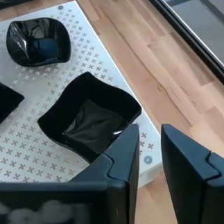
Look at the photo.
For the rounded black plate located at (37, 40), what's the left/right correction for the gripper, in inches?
From here, 5.7 in to the left.
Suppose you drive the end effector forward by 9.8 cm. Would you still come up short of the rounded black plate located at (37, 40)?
Yes.
